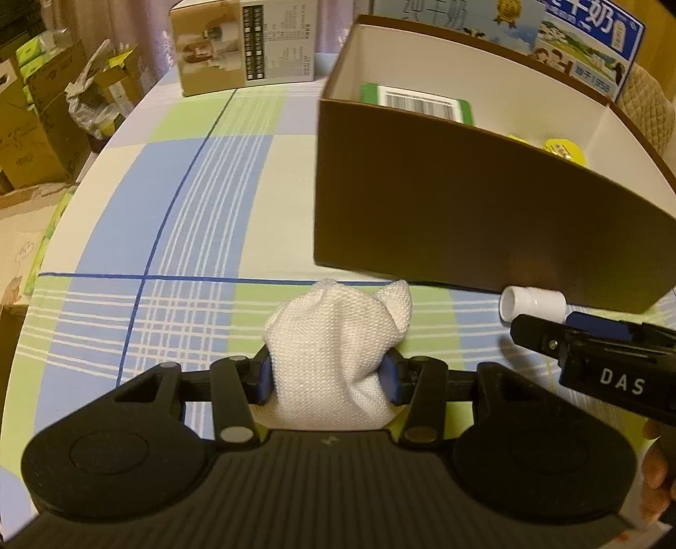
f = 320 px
Checking: how far is point (489, 77) from my camera right now, in cm?
27.7 cm.
Checking: how far is point (132, 205) from my camera right now, in cm?
23.6 cm.
Checking: how far is point (272, 477) from my camera right now, in cm?
4.8 cm.
